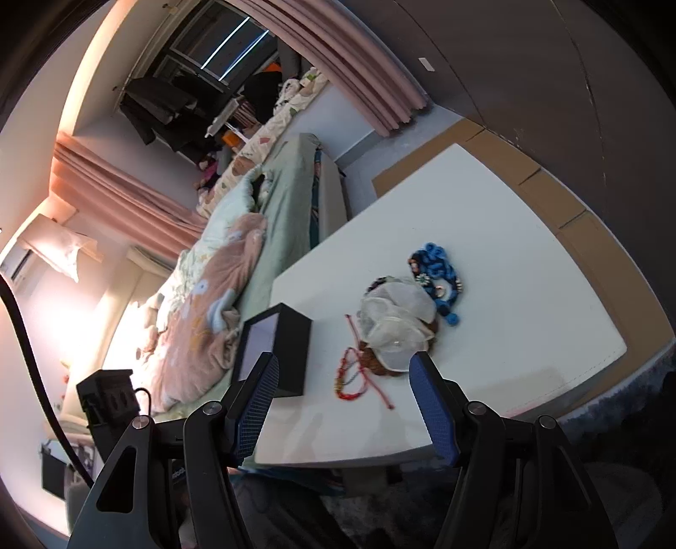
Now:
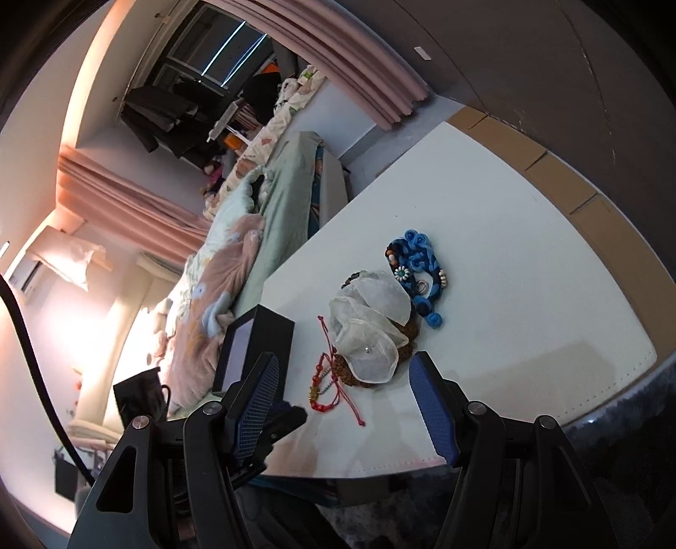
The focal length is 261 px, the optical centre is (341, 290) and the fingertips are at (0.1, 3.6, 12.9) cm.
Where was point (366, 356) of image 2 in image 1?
[394, 349]
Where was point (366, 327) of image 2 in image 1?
[401, 323]
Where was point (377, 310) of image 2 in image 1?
[407, 310]
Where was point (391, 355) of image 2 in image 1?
[420, 347]
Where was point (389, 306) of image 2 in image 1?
[418, 307]
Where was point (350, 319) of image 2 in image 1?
[384, 316]
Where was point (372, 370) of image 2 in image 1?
[401, 361]
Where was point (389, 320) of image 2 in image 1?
[417, 318]
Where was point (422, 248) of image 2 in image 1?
[440, 259]
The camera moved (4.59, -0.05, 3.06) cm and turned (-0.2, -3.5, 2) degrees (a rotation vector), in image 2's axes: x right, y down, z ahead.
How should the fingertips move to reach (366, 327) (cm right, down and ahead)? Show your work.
Same point in image 1: (401, 323)
Lens distortion: small
Without the rotation = (401, 323) rotated by (0.2, 3.5, -2) degrees = (419, 320)
Parallax in x = 419 − 366 = 53 px
Pixels from centre = 419 − 341 = 78 px
Depth = (focal length × move right − pixels from centre × move ahead) ÷ parallax = (261 × 4.59 − 78 × 3.06) ÷ 53 = (1197.99 − 238.68) ÷ 53 = 959.31 ÷ 53 = 18.1 cm
Right of the camera = (x − centre x) × depth ÷ focal length = (366 − 341) × 18.1 ÷ 261 = 1.7 cm
Down from the camera = (y − centre y) × depth ÷ focal length = (327 − 290) × 18.1 ÷ 261 = 2.6 cm
From the fingertips = (right, down, depth) − fingertips = (1.7, 2.6, 18.1) − (0.1, 3.6, 12.9) = (1.6, -1.0, 5.2) cm
Would closing now pinch that exact spot? no
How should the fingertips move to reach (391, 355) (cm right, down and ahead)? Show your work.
Same point in image 1: (420, 347)
Lens distortion: too large to triangulate
Depth by eye ≈ 17.4 cm
Right of the camera ≈ 3.4 cm
Down from the camera ≈ 4.5 cm
From the fingertips = (right, down, depth) − fingertips = (3.4, 4.5, 17.4) − (0.1, 3.6, 12.9) = (3.3, 0.9, 4.5) cm
Would closing now pinch that exact spot? no
